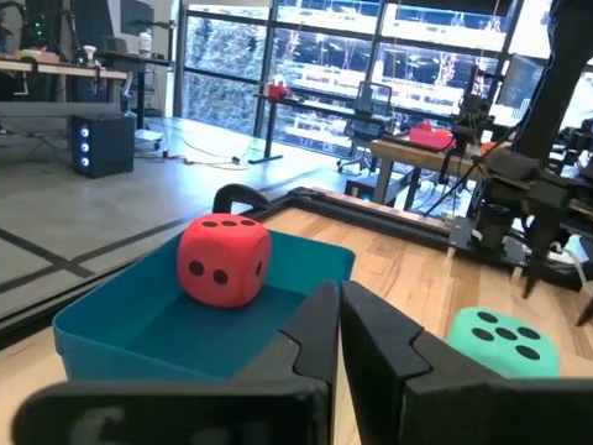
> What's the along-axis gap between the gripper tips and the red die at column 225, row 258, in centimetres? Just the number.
26.6
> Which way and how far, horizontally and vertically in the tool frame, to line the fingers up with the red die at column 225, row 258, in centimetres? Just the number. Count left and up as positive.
[+9.0, -11.1]
